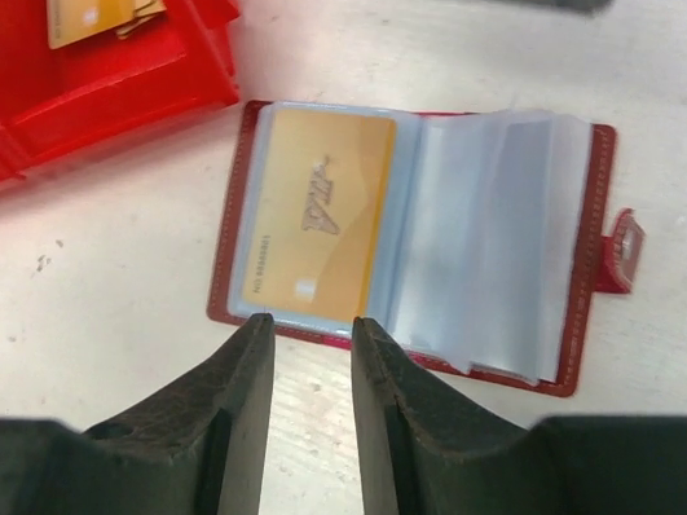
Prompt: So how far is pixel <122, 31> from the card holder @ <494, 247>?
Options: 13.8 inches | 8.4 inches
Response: 8.4 inches

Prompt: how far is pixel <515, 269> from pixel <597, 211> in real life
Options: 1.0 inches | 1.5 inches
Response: 1.5 inches

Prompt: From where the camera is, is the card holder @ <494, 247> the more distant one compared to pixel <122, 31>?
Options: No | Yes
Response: No

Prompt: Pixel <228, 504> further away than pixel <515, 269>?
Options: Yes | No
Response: No

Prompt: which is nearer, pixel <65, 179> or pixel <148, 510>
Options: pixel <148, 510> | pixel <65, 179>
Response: pixel <148, 510>

